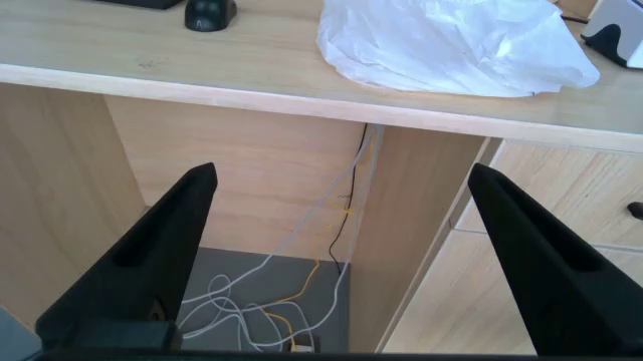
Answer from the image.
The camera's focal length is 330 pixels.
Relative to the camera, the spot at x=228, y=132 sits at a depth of 36.0 inches.
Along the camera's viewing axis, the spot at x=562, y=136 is 10.8 inches out.
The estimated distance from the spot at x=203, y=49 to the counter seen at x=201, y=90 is 3.8 inches.
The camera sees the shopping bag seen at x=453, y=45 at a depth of 10.2 inches.
